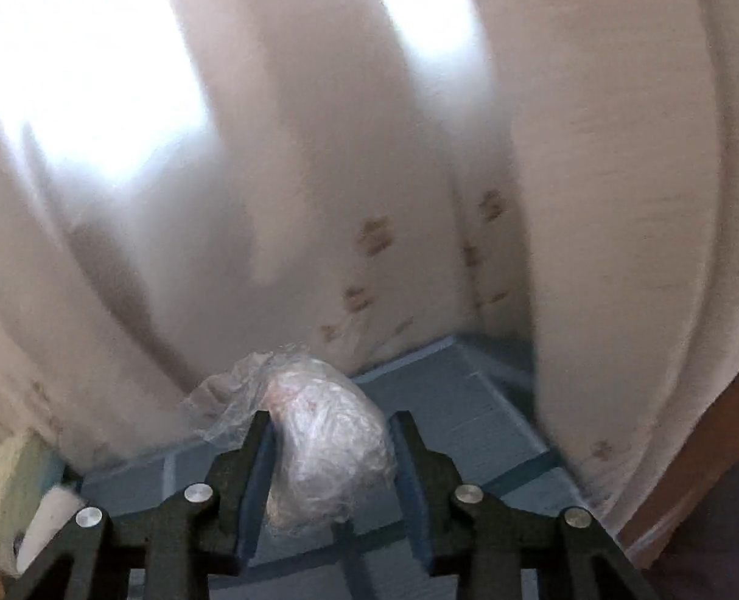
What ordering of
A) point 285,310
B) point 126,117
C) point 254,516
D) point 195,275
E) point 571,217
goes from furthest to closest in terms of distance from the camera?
point 285,310 → point 195,275 → point 126,117 → point 571,217 → point 254,516

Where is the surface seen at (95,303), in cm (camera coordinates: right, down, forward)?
(-13.8, -0.1, 15.4)

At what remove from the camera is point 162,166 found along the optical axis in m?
0.143

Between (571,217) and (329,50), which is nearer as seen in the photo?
(571,217)

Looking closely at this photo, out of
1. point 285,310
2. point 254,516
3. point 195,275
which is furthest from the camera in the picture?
point 285,310

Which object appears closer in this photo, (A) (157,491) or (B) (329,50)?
(B) (329,50)

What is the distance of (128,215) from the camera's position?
147 millimetres

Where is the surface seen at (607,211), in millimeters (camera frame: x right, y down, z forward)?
(69, -26, 90)

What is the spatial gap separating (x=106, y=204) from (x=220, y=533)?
155mm

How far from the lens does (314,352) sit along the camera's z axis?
22.1 centimetres

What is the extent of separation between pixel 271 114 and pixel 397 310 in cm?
12.8

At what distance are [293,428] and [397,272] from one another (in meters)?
0.115

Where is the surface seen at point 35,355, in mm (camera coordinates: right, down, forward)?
(-192, 29, 151)

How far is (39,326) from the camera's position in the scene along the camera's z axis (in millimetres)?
144

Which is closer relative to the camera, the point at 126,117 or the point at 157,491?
the point at 126,117

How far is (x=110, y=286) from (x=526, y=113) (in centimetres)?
19.6

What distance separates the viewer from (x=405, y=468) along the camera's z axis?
0.089m

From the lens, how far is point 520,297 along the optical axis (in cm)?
24.6

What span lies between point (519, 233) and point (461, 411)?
11.3cm

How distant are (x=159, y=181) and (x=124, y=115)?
1.44 inches

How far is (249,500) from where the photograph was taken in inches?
2.75

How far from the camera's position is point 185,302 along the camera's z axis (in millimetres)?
180

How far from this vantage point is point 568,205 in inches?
3.97
